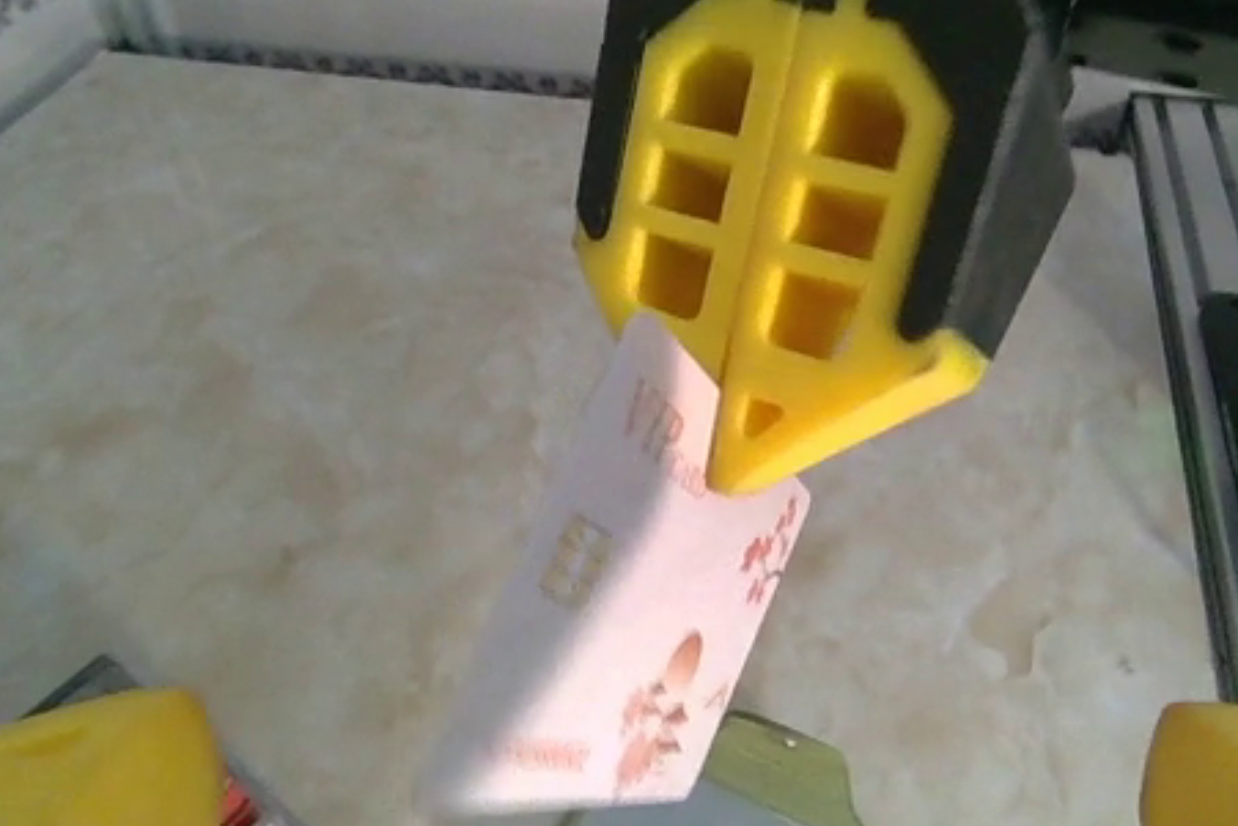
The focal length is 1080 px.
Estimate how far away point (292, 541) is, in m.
0.44
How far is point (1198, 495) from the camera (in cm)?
45.8
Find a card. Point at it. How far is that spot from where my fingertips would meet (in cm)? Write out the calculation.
Where the fingertips would meet: at (680, 754), depth ≈ 9.4 cm
Card: at (624, 624), depth ≈ 13.0 cm
Forward = object depth - fingertip depth = 13.0 - 9.4 = 3.6 cm
Right of the fingertips ≈ -0.6 cm
Down from the fingertips ≈ -0.3 cm
Total distance = √(forward² + right² + down²) = √(3.6² + (-0.6)² + (-0.3)²) = 3.7 cm
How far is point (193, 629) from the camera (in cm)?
41.2
